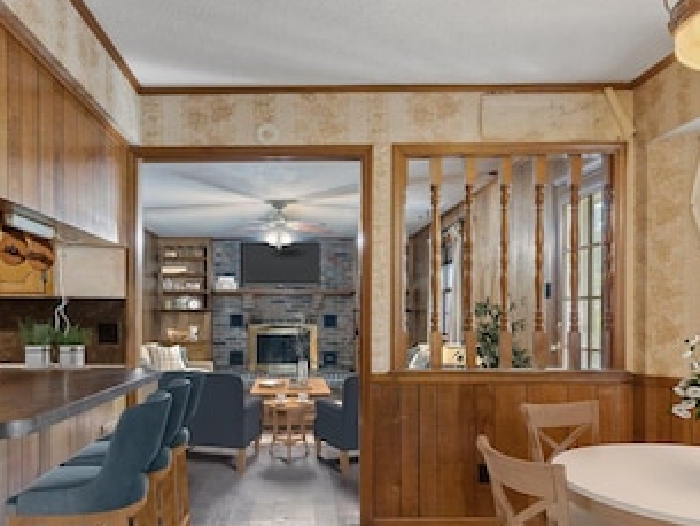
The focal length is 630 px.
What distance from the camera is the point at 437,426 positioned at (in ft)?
12.3

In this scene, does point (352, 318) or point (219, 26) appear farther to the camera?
point (352, 318)

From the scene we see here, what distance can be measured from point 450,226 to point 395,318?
162 inches

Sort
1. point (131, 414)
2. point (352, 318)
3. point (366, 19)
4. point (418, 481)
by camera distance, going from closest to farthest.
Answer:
1. point (131, 414)
2. point (366, 19)
3. point (418, 481)
4. point (352, 318)

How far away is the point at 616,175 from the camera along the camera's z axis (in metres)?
4.07

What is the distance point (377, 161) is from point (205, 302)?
235 inches

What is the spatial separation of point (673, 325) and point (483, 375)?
3.48ft

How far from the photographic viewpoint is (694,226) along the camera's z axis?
12.1 ft

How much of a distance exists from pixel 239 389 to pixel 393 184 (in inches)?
91.7

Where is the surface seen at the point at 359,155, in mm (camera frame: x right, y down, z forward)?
(34, -626, 3916)

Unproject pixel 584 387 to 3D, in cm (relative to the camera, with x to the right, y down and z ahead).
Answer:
(136, 75, 384)

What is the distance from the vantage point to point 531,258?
5664 millimetres

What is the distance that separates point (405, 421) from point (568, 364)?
1.10 metres

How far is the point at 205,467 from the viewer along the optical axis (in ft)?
16.8

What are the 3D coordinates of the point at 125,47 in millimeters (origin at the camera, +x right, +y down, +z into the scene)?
(-1178, -1102, 3313)

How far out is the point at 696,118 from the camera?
350cm

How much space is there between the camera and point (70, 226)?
2.93 metres

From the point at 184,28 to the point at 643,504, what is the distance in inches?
108

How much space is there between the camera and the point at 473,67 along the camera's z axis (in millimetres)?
3720

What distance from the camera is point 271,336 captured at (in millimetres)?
9352

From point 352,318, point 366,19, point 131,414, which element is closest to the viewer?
point 131,414

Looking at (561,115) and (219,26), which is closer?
(219,26)

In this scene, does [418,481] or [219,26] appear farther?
[418,481]
